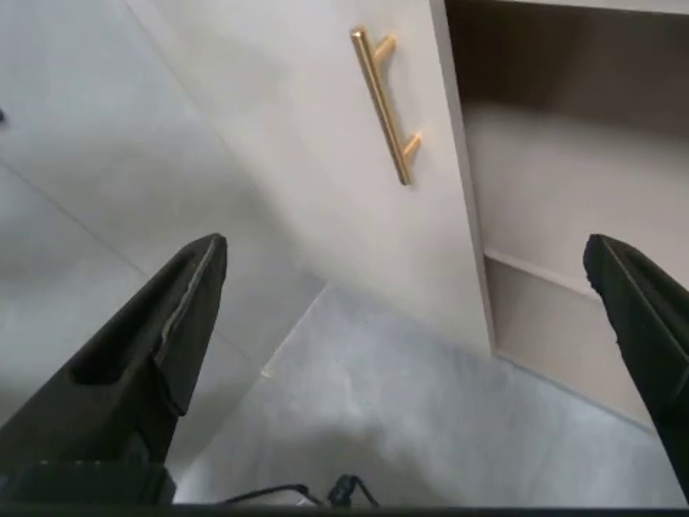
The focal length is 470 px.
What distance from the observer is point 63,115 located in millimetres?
565

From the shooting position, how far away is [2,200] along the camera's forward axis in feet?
1.831

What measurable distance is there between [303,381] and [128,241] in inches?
18.01

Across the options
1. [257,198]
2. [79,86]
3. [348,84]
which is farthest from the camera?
[257,198]

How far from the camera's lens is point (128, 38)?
0.577 m

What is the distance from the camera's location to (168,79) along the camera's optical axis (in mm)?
617

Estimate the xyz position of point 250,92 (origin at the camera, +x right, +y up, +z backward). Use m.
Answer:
(-0.104, 0.185, -0.528)

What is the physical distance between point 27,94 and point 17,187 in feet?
0.353

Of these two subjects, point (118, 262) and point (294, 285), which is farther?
point (294, 285)

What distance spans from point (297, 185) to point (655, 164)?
0.458 meters

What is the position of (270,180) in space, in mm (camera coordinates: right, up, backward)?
(-108, 117, -706)

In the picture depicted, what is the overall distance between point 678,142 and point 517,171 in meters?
0.195

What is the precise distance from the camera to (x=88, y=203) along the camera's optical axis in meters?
0.625

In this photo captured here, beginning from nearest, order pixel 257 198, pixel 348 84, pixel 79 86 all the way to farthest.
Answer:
pixel 348 84 → pixel 79 86 → pixel 257 198

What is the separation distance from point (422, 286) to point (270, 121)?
1.049 ft

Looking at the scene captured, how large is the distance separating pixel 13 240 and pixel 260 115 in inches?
13.11

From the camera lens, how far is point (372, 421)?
0.880 meters

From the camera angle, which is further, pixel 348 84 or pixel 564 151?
pixel 564 151

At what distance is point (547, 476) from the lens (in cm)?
73.7

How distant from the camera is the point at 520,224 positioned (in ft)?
1.791

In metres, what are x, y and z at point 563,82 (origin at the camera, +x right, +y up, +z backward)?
(0.304, 0.244, -0.625)

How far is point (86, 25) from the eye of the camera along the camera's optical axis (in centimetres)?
54.5
